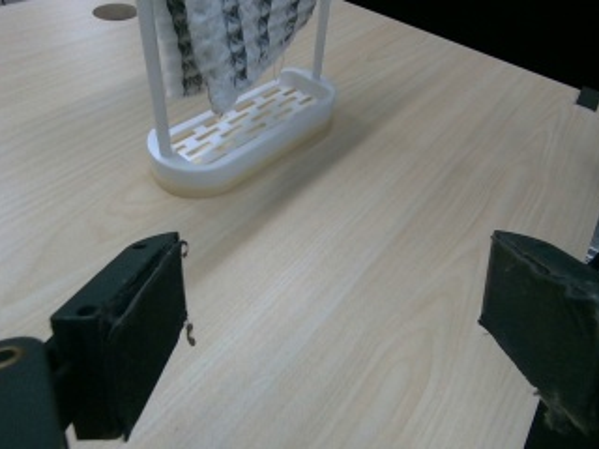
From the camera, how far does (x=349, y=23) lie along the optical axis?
1.632 feet

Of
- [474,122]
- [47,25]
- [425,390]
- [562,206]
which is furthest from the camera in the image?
[47,25]

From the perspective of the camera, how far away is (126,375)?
0.224 ft

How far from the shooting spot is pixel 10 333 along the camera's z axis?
0.644ft

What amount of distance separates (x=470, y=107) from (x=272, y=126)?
0.202 metres

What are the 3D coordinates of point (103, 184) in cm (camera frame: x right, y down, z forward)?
(-13.0, -2.7, 27.1)

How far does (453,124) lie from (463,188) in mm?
87

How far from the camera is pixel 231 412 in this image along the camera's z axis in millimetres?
182

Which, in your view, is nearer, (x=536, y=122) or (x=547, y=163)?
(x=547, y=163)

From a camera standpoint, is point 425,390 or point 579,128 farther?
point 579,128

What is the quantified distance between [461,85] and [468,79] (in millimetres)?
18

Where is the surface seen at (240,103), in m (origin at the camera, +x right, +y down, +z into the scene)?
(-0.048, -0.098, 0.330)

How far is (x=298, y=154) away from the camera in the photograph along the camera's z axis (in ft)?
1.028

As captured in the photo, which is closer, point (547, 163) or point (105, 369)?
point (105, 369)

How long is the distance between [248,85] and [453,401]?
0.643ft

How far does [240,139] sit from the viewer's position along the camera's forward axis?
0.301m

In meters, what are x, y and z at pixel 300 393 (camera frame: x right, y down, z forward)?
(0.000, 0.080, 0.191)

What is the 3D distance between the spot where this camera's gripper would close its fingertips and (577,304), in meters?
0.059

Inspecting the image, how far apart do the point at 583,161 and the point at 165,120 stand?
339 mm

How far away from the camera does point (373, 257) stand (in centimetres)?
25.2

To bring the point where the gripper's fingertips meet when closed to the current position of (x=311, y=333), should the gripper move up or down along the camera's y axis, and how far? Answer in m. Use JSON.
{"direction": "down", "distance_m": 0.050}

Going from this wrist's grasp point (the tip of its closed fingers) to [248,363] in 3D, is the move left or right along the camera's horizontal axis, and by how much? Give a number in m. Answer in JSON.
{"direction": "left", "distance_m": 0.036}

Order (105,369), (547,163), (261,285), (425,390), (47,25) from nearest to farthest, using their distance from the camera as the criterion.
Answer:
1. (105,369)
2. (425,390)
3. (261,285)
4. (547,163)
5. (47,25)

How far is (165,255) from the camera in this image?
8.4 cm

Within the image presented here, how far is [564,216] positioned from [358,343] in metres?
0.197

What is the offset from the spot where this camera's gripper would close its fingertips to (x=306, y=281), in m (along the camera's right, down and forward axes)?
(-0.007, 0.025, 0.121)

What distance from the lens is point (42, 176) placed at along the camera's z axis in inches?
10.66
